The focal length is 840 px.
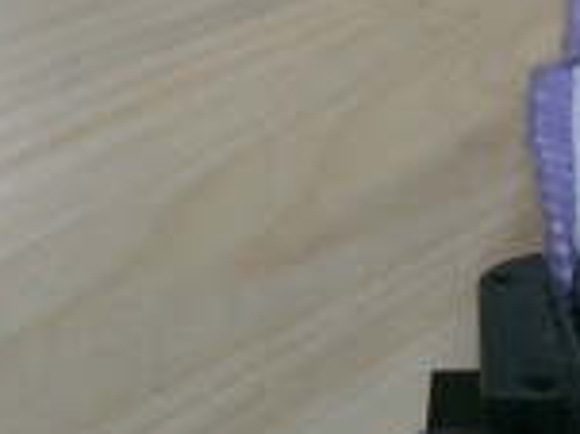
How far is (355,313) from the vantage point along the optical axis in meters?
0.156

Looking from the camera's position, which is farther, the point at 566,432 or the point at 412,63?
the point at 412,63

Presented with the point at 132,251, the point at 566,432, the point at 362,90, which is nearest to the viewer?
the point at 566,432

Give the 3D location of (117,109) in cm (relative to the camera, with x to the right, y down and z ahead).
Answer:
(-3.5, -2.3, 19.4)

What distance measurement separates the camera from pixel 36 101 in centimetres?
19.7

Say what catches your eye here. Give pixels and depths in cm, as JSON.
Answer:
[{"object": "hem", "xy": [555, 151], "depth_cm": 14.7}]

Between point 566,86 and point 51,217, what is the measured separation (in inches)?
4.04

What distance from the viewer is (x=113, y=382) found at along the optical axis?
0.150 m

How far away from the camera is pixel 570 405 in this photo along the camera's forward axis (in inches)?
2.88

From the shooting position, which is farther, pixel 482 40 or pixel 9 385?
pixel 482 40

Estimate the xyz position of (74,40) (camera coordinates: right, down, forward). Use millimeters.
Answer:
(-47, -40, 210)

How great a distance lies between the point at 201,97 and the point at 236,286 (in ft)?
0.173

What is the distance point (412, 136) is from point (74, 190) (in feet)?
0.229

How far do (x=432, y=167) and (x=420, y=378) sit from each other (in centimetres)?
5.2

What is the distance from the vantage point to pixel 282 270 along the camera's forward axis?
164mm

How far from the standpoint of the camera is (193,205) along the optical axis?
175mm

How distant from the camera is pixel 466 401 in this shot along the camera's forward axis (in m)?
0.086

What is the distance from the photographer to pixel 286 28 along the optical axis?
8.36 inches
